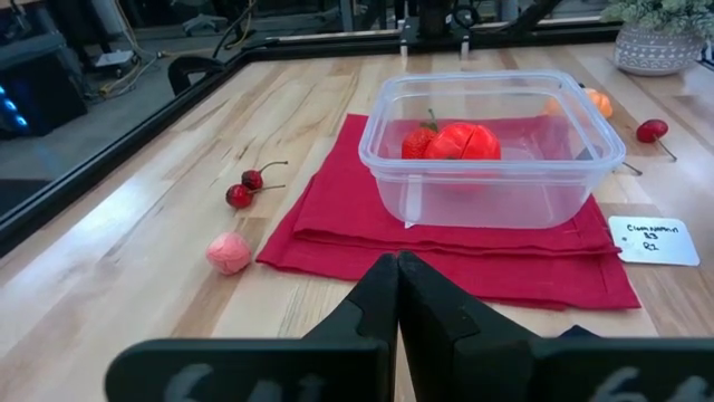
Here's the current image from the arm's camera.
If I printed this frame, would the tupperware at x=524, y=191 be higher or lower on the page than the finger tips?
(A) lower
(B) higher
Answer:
(B)
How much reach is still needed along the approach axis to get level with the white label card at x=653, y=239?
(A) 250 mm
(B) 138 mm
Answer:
(B)
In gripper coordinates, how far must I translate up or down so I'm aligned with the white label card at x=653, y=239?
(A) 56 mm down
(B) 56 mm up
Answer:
(A)
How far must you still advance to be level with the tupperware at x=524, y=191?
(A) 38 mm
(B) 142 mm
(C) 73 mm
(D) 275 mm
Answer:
(B)
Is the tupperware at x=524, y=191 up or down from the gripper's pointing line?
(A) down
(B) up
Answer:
(A)
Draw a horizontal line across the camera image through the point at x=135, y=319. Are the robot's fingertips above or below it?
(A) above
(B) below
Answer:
(A)
